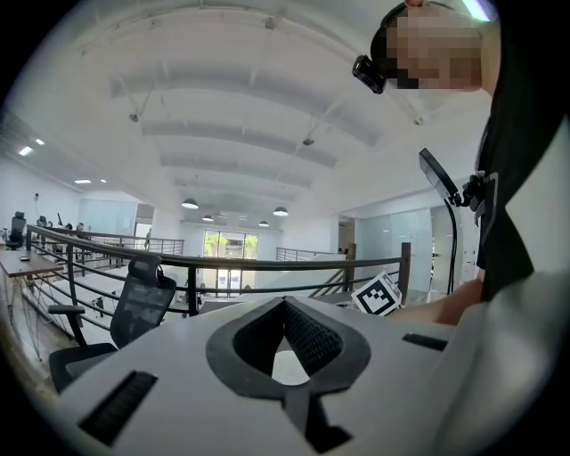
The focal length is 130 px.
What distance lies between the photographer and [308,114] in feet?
6.703

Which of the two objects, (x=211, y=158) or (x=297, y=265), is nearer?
(x=297, y=265)

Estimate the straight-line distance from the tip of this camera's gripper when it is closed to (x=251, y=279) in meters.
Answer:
8.775

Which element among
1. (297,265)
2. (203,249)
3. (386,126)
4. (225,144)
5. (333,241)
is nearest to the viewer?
(297,265)

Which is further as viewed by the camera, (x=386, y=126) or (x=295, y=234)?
(x=295, y=234)

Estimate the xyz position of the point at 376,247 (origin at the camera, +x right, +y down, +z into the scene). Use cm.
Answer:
(343.7, 61.2, 449.6)

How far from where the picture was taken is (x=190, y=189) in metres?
5.347

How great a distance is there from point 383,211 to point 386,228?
649 millimetres

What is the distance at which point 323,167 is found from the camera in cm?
417.8

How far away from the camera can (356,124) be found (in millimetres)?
2256

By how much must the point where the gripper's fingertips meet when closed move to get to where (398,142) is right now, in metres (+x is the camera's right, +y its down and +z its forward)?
(2.469, -1.976, 1.999)

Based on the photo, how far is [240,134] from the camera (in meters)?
2.961

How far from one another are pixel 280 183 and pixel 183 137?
3.603 m

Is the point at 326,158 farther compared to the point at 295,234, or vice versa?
the point at 295,234

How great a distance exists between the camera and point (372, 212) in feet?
14.210

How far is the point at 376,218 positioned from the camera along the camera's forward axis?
4.579 m

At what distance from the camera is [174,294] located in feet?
1.837

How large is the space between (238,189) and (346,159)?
4367 millimetres

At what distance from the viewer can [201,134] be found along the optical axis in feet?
8.751

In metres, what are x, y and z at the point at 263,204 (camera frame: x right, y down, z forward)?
(-1.118, -1.372, 6.839)

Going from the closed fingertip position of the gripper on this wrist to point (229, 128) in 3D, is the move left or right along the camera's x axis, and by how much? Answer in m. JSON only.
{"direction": "left", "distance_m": 1.393}

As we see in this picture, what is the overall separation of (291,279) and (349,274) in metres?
1.616

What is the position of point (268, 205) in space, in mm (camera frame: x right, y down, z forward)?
(-849, -1337, 6919)

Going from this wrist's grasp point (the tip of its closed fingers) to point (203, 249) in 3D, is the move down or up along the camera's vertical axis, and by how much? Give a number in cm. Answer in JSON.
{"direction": "down", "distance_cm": 89.8}

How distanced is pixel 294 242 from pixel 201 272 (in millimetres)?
5730

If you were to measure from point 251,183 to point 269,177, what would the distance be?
3.201 feet

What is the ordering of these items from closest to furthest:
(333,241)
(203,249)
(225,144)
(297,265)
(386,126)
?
(297,265) → (386,126) → (225,144) → (333,241) → (203,249)
